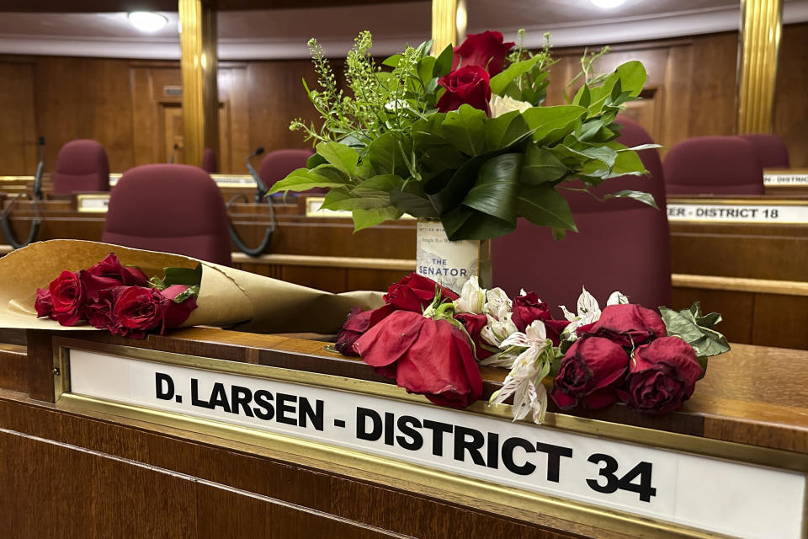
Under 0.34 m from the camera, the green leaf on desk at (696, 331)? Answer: no
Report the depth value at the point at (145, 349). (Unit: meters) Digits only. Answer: 0.988
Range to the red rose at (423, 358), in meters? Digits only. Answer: 0.766
